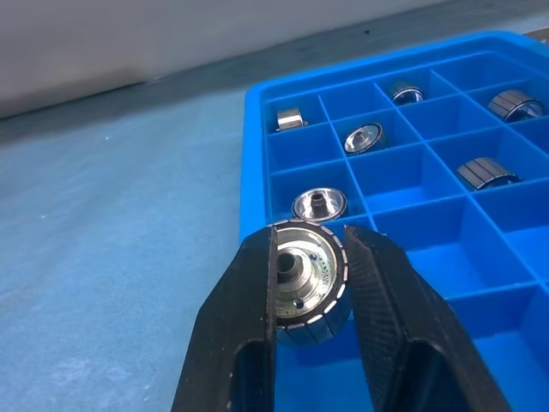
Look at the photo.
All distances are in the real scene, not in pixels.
The distance separating pixel column 457, row 41 and pixel column 334, row 296 is roughly 28.3 cm.
Between pixel column 249, row 253 and pixel column 202, row 181, the greater distance from the camera belongs to pixel column 202, row 181.
The camera is separated from pixel column 399, row 120 by 25.4 cm.
The camera is separated from pixel column 543, row 187 by 17.5 cm.
Along the optical axis, pixel column 457, row 41 is offset behind pixel column 334, row 296 by 18.6 cm.
In this image, the depth of pixel column 192, row 107 is roughly 48.0 cm.
